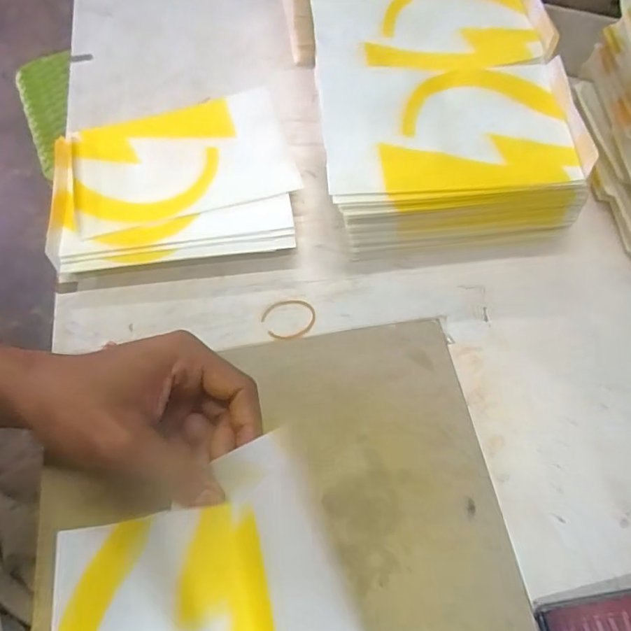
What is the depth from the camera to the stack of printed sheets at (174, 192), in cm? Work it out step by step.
Opposite edges: (50, 204), (299, 173)
Actual size across the line of sight ≈ 20.7 cm
Size in pixels = √((299 − 50)² + (204 − 173)²) = 251 px
Focal length ≈ 500 px
Distance = focal length × actual size ÷ size in pixels = 500 × 20.7 ÷ 251 = 41.2 cm
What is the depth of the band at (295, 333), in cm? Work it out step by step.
Opposite edges: (260, 319), (315, 319)
Actual size across the line of sight ≈ 4.2 cm
Size in pixels = 315 − 260 = 55 px
Distance = focal length × actual size ÷ size in pixels = 500 × 4.2 ÷ 55 = 38.2 cm
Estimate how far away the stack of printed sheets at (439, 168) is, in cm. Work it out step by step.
Opposite edges: (326, 155), (597, 155)
Actual size across the line of sight ≈ 21.3 cm
Size in pixels = 597 − 326 = 271 px
Distance = focal length × actual size ÷ size in pixels = 500 × 21.3 ÷ 271 = 39.3 cm
